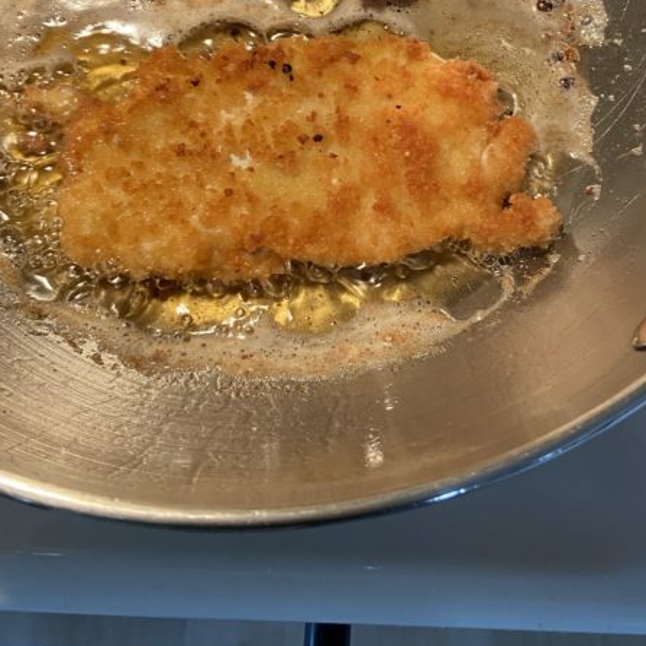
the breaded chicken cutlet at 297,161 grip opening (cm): 7.7
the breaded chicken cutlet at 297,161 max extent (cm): 16.5
